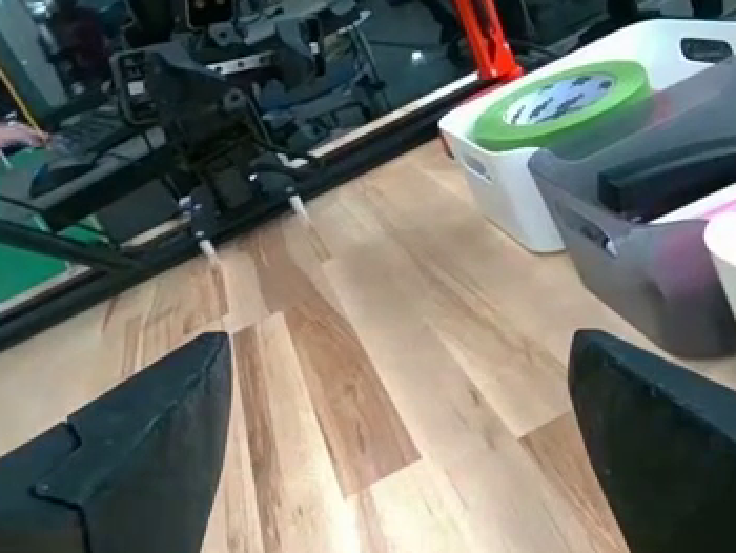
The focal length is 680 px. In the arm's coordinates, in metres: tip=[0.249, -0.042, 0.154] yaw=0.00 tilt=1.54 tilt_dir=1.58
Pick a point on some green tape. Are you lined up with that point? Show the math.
Green tape: at (570, 99)
Going straight down, the gripper lands: below the image
Error right in the image ≈ 0.122 m
Error up in the image ≈ 0.378 m
Image right, in the arm's axes = (cos(yaw), sin(yaw)) = (cos(0.00), sin(0.00)) = (1.000, 0.000)
Image up, in the arm's axes = (-sin(yaw), cos(yaw)) = (0.000, 1.000)
Move = error right * image right + error up * image up = 0.122 * (1.000, 0.000) + 0.378 * (0.000, 1.000) = (0.122, 0.378) m
Goal = tip + move = (0.249, -0.042) + (0.122, 0.378) = (0.371, 0.336) m
Length of the move = sqrt(0.122^2 + 0.378^2) = 0.397 m
Lined up (within 0.02 m)? 0.397 >= 0.02, so no
